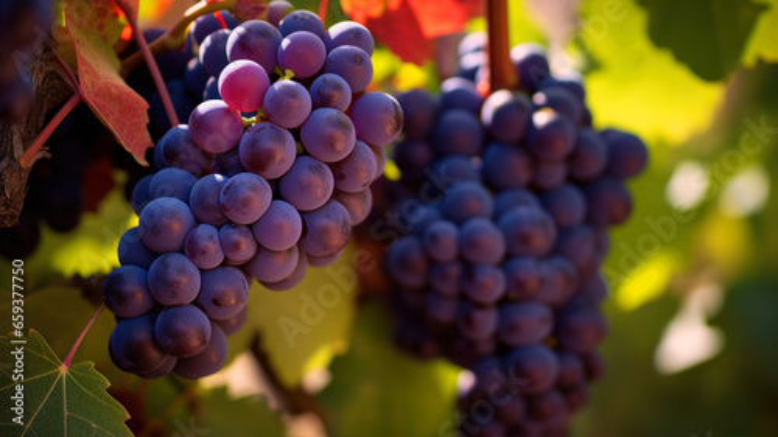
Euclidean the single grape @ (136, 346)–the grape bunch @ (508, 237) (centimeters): 15.2
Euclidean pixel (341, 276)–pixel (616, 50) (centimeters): 16.1
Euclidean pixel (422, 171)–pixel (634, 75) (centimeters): 12.6
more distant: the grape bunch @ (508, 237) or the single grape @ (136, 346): grape bunch
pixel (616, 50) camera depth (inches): 17.1
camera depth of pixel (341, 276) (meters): 0.403
